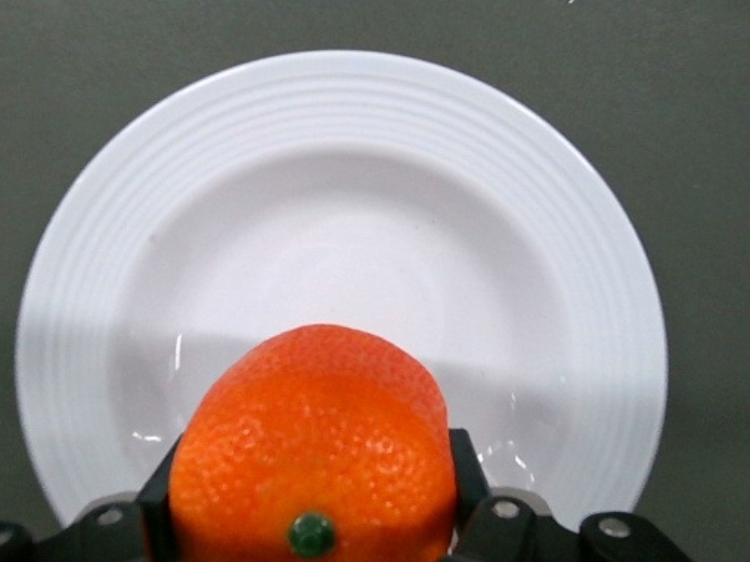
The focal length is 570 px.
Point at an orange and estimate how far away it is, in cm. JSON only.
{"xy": [313, 483], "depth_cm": 11.1}
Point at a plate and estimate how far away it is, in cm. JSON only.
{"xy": [375, 192], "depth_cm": 20.5}
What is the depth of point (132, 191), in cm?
19.1
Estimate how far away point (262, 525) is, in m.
0.11
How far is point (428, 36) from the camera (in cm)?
21.3
